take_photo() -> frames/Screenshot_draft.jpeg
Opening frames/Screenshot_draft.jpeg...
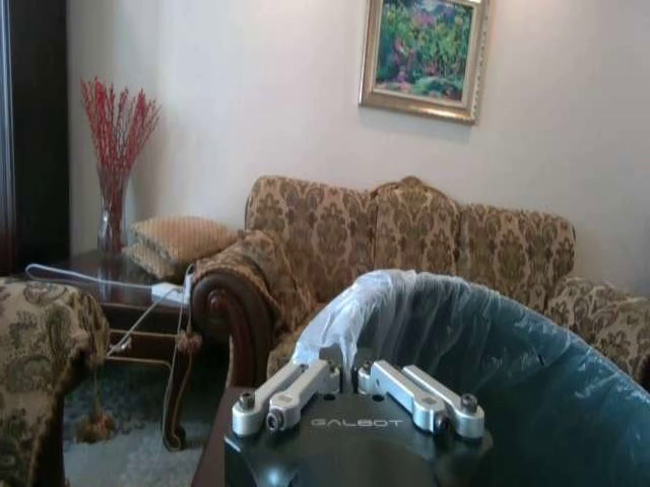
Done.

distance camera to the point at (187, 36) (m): 2.03
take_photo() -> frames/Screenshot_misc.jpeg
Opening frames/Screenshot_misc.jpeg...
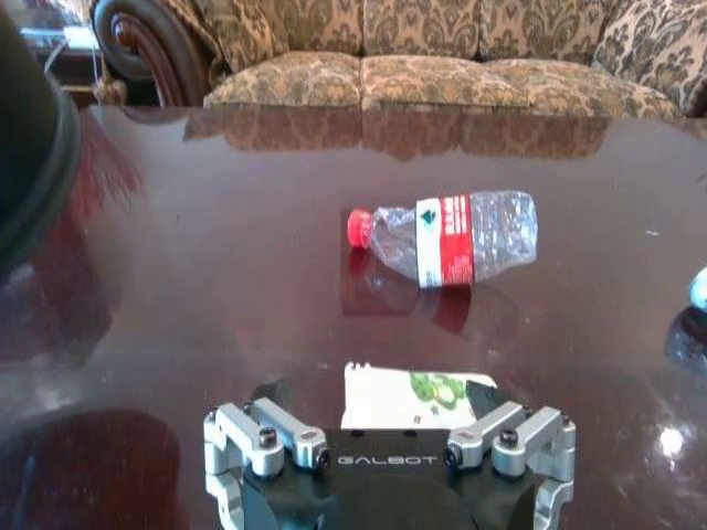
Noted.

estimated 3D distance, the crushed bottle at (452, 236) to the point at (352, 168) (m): 0.28
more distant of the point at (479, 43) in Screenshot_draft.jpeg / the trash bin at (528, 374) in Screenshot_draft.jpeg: point at (479, 43) in Screenshot_draft.jpeg
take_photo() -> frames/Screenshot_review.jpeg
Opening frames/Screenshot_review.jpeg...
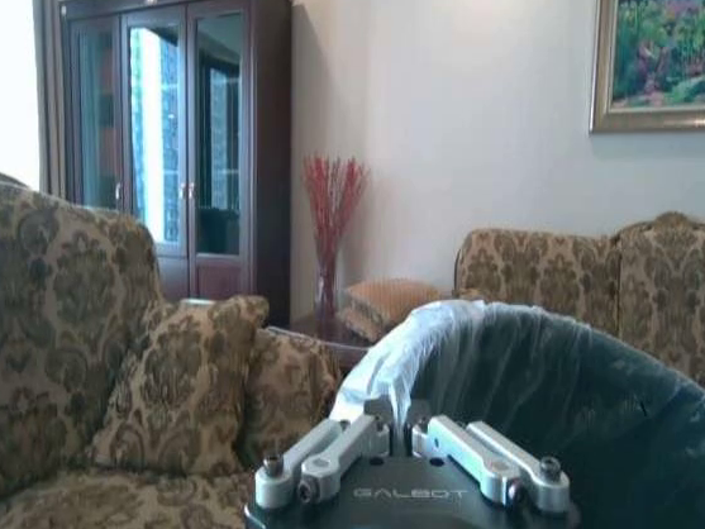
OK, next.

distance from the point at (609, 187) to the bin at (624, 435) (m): 2.23
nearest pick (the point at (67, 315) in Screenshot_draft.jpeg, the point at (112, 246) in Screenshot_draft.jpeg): point at (67, 315) in Screenshot_draft.jpeg
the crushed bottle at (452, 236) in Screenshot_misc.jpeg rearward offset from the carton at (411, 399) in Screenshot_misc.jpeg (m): 0.08
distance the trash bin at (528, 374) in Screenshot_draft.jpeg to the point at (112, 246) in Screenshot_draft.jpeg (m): 2.15
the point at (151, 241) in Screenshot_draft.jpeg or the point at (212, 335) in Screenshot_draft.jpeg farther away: point at (151, 241) in Screenshot_draft.jpeg
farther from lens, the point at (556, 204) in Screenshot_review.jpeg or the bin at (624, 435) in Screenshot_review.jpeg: point at (556, 204) in Screenshot_review.jpeg
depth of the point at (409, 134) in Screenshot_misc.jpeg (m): 0.74
